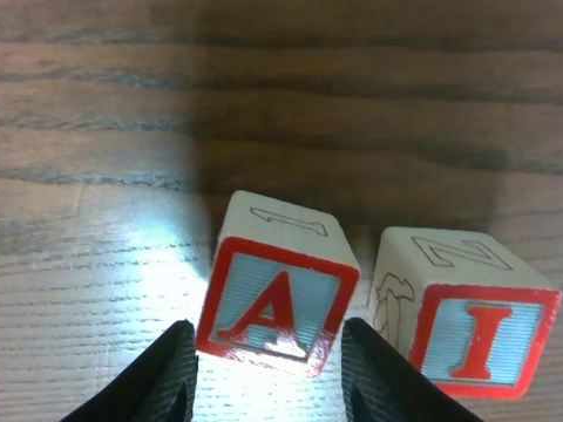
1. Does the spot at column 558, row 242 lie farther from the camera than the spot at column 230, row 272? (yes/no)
yes
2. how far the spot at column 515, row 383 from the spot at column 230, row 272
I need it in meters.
0.070 meters
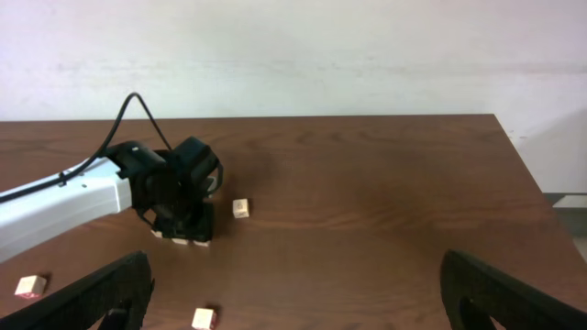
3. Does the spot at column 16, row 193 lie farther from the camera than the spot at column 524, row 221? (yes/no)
no
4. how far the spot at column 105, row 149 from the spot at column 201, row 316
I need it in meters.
0.322 meters
